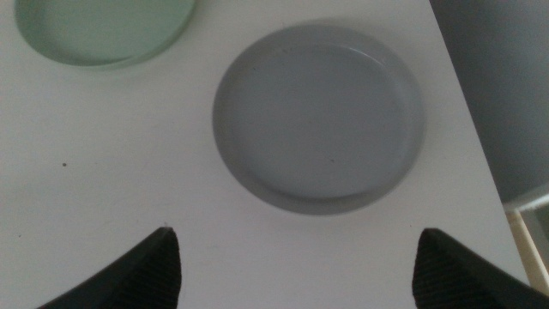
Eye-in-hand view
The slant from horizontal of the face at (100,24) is 10°.
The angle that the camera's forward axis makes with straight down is 20°.
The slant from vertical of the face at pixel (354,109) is 89°.
